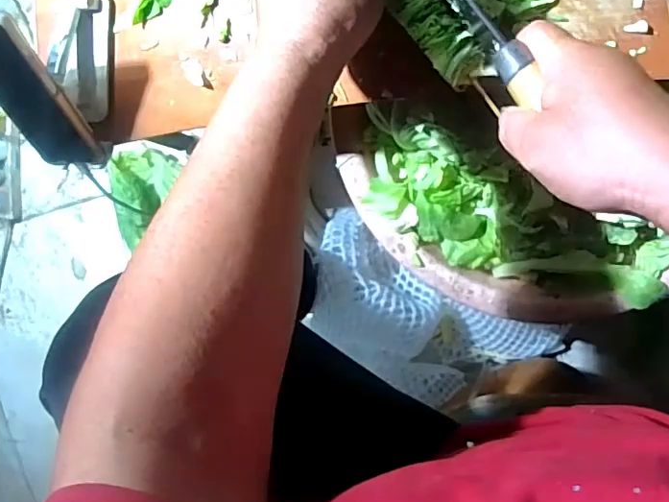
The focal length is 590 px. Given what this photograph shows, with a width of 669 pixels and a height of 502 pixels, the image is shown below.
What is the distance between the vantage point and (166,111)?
46.1 centimetres

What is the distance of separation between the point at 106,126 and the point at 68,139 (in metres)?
0.04

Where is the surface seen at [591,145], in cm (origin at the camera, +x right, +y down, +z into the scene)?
(10.5, -4.5, 22.7)

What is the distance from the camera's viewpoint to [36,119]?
0.50 m

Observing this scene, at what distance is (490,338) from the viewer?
66.2 centimetres

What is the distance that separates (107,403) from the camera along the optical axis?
20.5cm

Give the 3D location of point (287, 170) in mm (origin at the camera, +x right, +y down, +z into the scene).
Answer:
(-22, -37, 272)

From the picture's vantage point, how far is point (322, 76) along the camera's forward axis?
287mm

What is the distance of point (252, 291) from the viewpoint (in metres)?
0.24

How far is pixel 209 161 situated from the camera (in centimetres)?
25.8

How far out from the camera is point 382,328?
605mm

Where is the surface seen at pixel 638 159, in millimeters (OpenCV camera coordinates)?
(122, -38, 215)

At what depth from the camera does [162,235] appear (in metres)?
0.24
